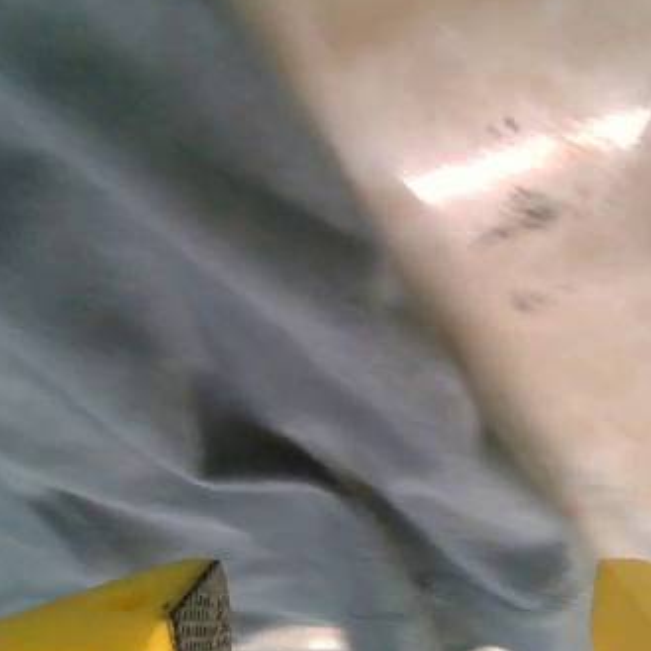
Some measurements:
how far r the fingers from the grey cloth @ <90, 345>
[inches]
3.5 inches
